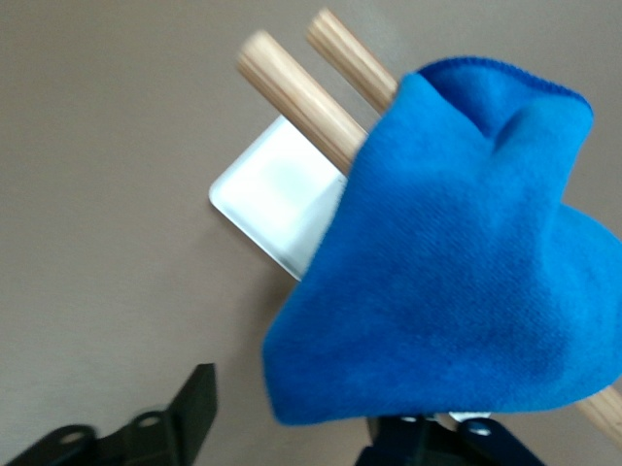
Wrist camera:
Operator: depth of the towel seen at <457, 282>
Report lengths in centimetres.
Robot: around 10 centimetres
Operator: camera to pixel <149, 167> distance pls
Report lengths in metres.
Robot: around 0.23 metres
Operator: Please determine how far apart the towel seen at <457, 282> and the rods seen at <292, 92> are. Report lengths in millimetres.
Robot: around 72 millimetres
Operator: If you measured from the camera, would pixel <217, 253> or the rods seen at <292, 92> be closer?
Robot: the rods seen at <292, 92>
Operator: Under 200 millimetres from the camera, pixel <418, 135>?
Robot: yes
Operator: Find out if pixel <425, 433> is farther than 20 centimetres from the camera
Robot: no
